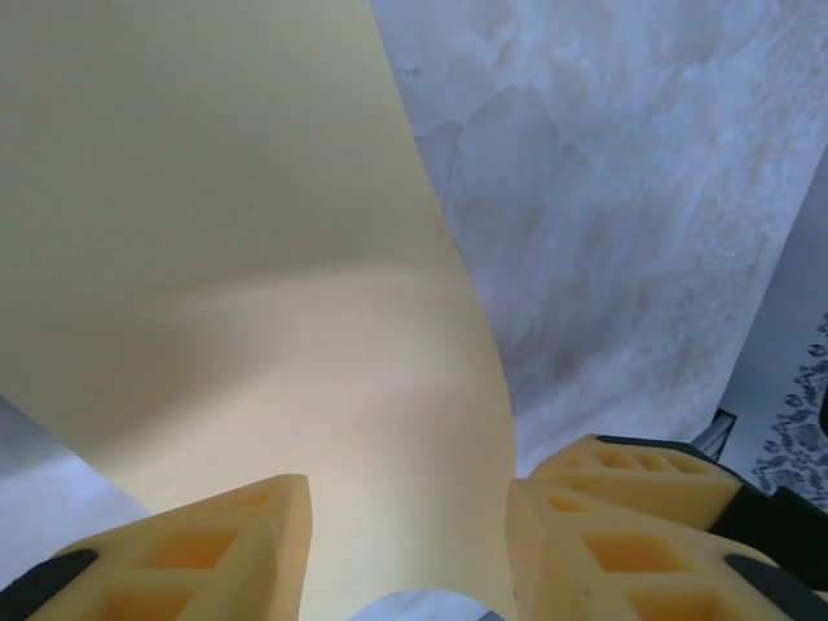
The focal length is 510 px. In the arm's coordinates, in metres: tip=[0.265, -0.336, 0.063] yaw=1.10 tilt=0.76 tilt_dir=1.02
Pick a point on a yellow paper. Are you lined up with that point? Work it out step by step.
Yellow paper: pixel (239, 304)
Spot straight below the gripper: (274, 385)
Gap right in the picture ≈ -0.005 m
Gap up in the picture ≈ 0.023 m
Picture right, in the arm's axes = (cos(yaw), sin(yaw)) = (cos(1.10), sin(1.10)) = (0.454, 0.891)
Picture up, in the arm's axes = (-sin(yaw), cos(yaw)) = (-0.891, 0.454)
Move = gap right · picture right + gap up · picture up = -0.005 · (0.454, 0.891) + 0.023 · (-0.891, 0.454) = (-0.023, 0.006) m
Goal = tip + move = (0.265, -0.336) + (-0.023, 0.006) = (0.242, -0.330) m
Length of the move = √((-0.023)² + 0.006²) = 0.024 m
Lined up (within 0.02 m)? 0.024 ≥ 0.02, so no
